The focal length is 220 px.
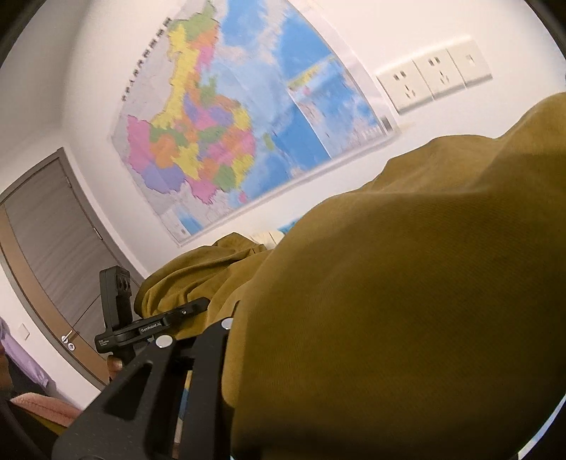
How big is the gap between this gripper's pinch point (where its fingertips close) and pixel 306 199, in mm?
420

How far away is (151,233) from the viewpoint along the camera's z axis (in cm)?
98.6

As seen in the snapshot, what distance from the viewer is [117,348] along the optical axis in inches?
7.09

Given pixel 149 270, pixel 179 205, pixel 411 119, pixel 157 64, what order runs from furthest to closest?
pixel 149 270, pixel 179 205, pixel 157 64, pixel 411 119

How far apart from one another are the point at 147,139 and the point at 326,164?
62.4 centimetres

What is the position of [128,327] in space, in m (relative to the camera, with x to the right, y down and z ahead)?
(-0.183, 0.118, 0.189)

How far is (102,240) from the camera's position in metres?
1.17

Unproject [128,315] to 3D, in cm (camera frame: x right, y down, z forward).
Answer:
(-21.8, 12.3, 23.1)

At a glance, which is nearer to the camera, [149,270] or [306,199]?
[306,199]

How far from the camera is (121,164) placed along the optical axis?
0.77m

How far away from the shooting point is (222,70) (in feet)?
1.33

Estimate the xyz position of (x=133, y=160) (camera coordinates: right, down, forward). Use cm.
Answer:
(-61.8, -27.4, 71.8)

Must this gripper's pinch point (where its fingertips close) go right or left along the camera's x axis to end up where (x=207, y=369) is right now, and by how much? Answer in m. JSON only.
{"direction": "left", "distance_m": 0.025}

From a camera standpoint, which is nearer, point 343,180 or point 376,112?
point 376,112

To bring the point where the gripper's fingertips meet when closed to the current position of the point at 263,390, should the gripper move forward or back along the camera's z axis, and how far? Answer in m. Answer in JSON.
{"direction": "back", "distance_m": 0.079}

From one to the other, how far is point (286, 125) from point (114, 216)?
1.33 meters

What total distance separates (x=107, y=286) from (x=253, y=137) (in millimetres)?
432

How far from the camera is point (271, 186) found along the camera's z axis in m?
0.55

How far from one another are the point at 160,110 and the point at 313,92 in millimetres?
474

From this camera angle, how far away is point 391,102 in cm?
33.0

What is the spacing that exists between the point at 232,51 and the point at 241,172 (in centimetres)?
32.0

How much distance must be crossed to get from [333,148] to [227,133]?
264 millimetres

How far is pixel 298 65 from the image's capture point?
352 mm

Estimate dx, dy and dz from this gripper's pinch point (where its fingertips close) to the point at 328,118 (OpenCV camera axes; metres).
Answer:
(0.089, -0.258, 0.270)

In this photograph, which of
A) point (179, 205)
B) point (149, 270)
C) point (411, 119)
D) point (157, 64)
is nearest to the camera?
point (411, 119)

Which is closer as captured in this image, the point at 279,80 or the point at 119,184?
the point at 279,80

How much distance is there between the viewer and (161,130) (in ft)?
1.87
